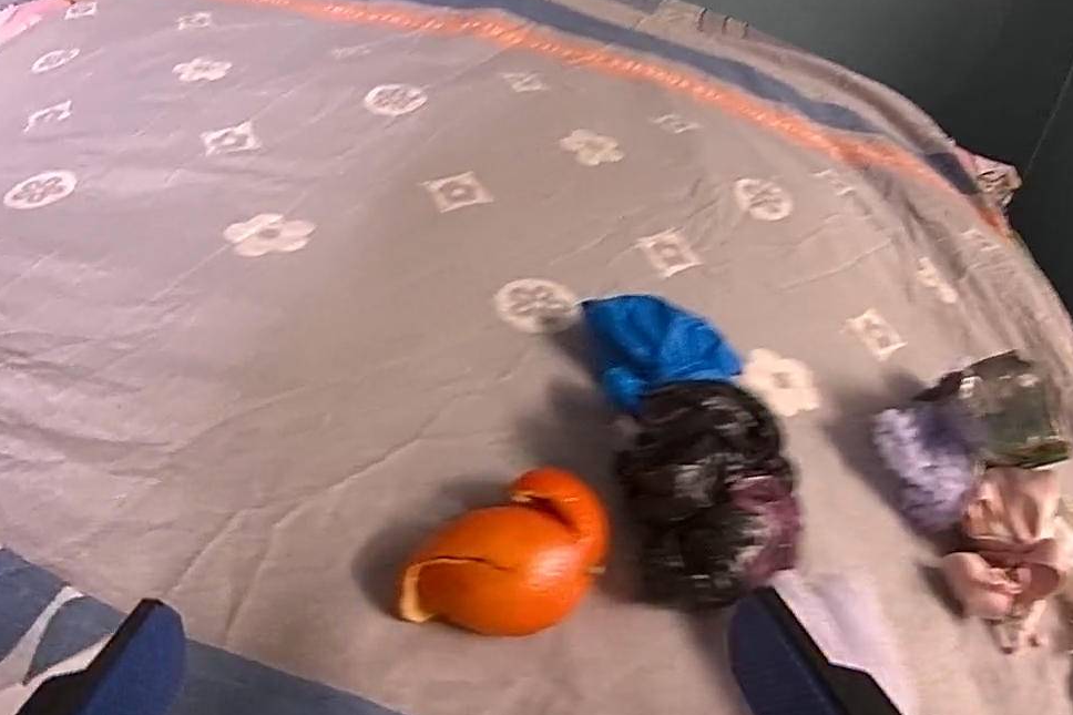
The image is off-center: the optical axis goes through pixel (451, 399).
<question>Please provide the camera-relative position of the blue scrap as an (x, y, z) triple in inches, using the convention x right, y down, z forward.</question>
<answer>3.5, -1.2, 11.2</answer>
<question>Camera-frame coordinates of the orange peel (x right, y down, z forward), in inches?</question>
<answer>0.7, 1.6, 7.7</answer>
